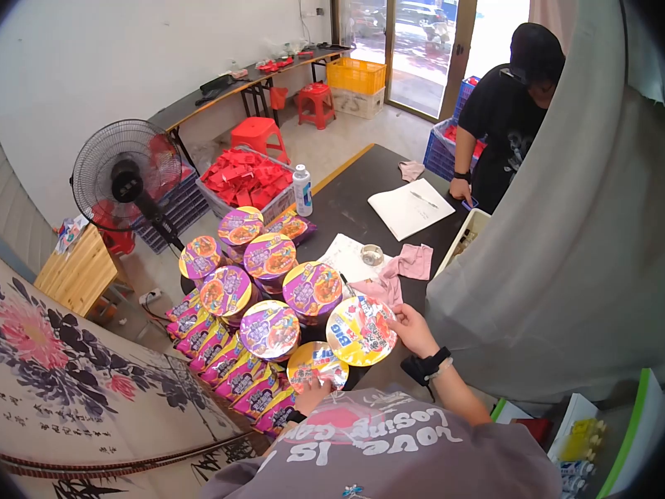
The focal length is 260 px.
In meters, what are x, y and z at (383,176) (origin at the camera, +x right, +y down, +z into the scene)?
(0.218, -0.305, 1.032)

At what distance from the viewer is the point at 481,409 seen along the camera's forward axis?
13.22 inches

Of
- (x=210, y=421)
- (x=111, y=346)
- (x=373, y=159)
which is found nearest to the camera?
(x=111, y=346)

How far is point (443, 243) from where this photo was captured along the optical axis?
2.824 feet

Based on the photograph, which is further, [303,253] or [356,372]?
[303,253]

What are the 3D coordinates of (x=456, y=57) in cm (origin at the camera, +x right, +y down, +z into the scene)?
(123.1, -183.9, 172.6)

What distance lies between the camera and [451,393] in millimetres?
368

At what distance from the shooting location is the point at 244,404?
514mm

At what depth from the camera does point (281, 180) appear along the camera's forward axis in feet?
4.833

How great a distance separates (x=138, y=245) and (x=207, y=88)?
147.8cm

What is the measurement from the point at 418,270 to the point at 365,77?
238.2cm

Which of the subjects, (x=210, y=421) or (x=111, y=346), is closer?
(x=111, y=346)

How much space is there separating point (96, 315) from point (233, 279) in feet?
4.765

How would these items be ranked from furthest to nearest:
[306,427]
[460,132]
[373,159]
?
[373,159] → [460,132] → [306,427]

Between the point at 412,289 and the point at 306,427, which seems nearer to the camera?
the point at 306,427

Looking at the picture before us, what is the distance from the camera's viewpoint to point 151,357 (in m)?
0.732

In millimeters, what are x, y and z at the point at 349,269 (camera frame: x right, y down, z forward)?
(54, 62, 808)

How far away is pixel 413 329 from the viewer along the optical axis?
0.450 m

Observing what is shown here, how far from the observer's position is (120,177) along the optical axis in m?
0.636

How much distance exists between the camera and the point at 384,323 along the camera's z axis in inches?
19.61

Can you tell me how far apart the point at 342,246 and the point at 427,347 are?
494mm

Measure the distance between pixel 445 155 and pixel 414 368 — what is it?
1.866 m

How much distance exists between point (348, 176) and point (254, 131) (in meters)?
1.085
